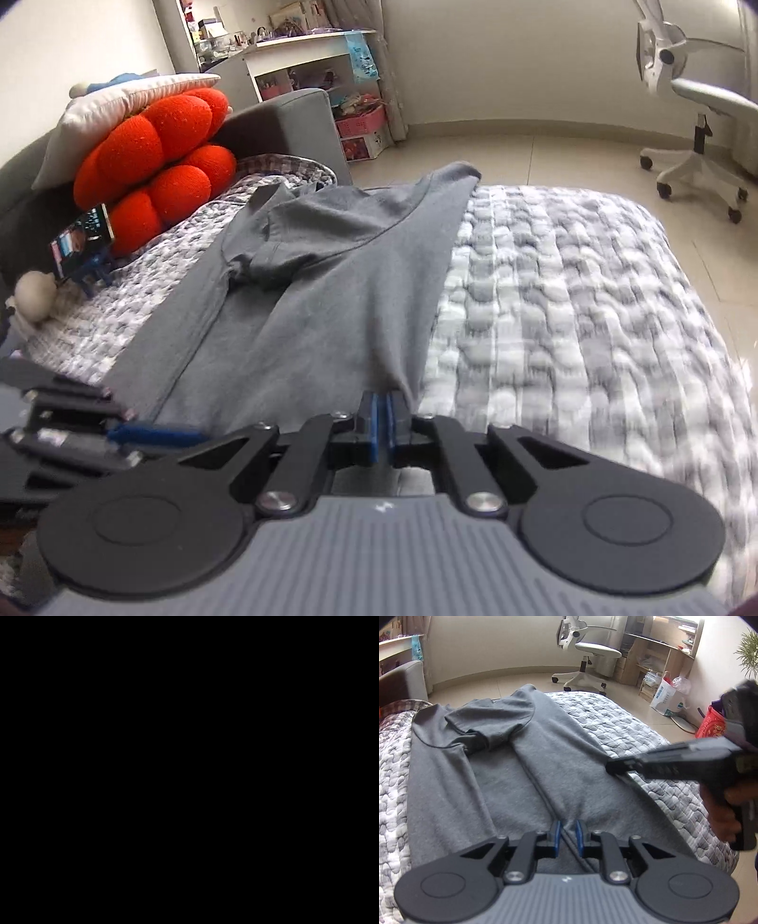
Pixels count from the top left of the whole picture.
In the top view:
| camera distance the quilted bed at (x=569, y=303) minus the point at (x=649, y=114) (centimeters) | -106 |
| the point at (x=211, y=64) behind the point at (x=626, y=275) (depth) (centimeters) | 84 |
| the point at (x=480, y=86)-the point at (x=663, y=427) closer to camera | point at (x=663, y=427) |
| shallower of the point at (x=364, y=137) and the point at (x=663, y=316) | point at (x=663, y=316) |
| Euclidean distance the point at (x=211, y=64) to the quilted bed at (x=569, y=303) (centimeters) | 154 |
